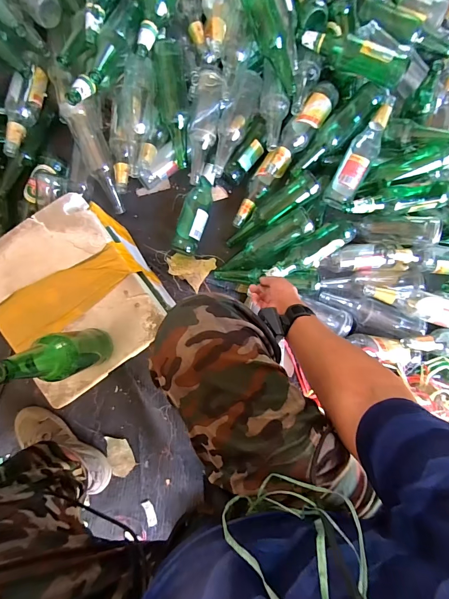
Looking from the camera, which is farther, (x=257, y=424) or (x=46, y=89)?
(x=46, y=89)

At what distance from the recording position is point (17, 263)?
1.993 feet

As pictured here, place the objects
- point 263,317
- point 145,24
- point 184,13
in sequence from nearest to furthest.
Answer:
point 263,317
point 145,24
point 184,13

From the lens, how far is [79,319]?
1.987 ft

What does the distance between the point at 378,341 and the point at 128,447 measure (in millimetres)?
669

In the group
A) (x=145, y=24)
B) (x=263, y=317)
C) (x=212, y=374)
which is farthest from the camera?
(x=145, y=24)

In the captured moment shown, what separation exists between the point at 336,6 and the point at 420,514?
3.262 ft

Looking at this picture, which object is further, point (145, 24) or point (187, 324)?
point (145, 24)

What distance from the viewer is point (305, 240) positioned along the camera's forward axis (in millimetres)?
768

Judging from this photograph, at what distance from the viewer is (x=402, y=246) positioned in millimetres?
838

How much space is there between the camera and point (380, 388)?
37.7 cm

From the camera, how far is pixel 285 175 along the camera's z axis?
0.835 m

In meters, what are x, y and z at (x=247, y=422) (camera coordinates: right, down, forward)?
(0.024, 0.126, 0.332)

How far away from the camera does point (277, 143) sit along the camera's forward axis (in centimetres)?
77.3

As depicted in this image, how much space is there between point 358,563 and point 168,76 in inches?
35.33

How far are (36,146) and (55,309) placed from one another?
1.522 ft

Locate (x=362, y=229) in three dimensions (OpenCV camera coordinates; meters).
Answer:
(0.345, -0.175, 0.813)

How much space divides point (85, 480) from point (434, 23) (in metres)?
1.362

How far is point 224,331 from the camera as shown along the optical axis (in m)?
0.338

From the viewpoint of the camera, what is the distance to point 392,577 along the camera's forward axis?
0.182 m

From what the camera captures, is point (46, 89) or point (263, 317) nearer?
point (263, 317)

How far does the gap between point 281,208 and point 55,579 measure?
79.8 cm

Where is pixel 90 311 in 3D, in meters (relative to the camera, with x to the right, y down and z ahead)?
(-0.250, 0.022, 0.605)
